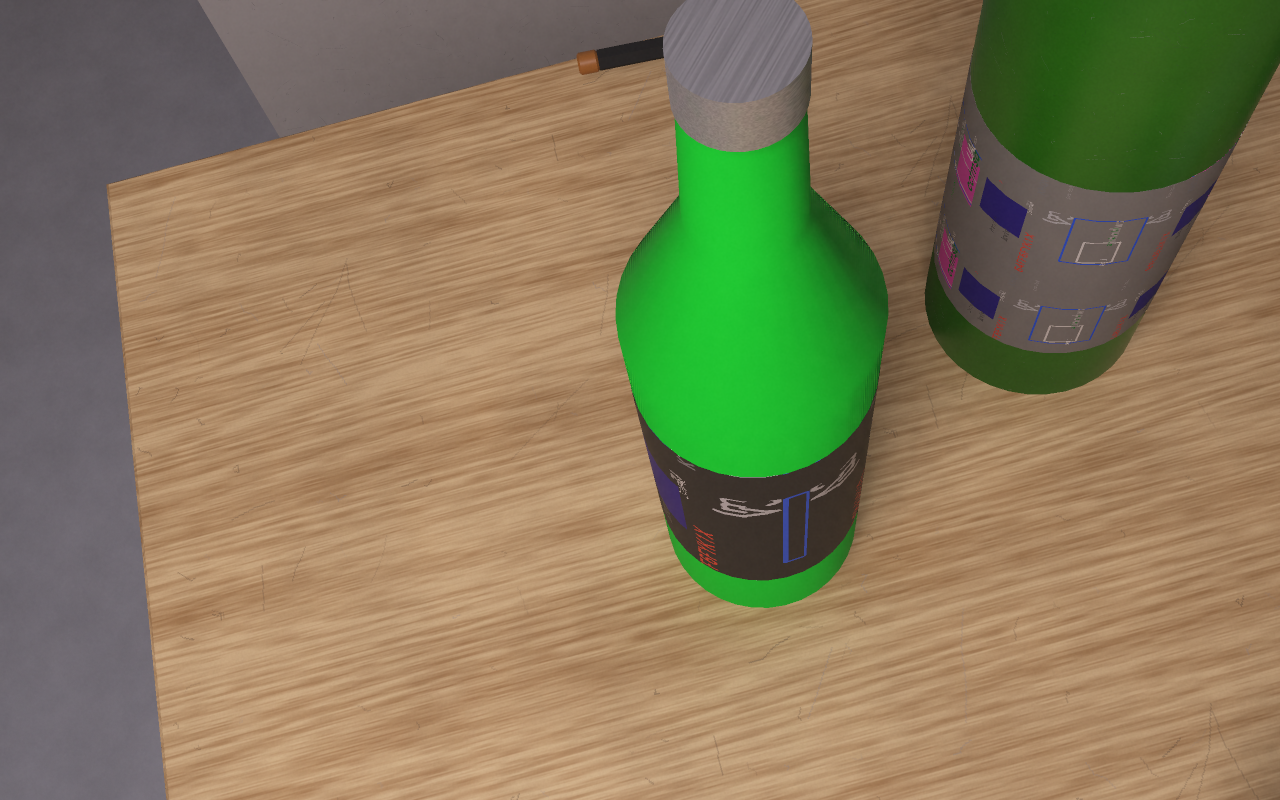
How much distance separates the camera from the bottle located at <751, 318>?

roughly 33.2 cm

Camera-to-spot at pixel <534, 106> range?

roughly 63.5 cm

Using depth, how far is the bottle located at <751, 318> from the spot at pixel <841, 525>?

roughly 16.2 cm

The spot at pixel <933, 279> to the spot at pixel <3, 515>, how far?

roughly 123.3 cm

Tell me how far into the scene the spot at pixel <649, 50> sits, measured from the camera.

roughly 63.0 cm

Distance, the spot at pixel <1099, 320> to the spot at pixel <534, 106>?

roughly 28.4 cm

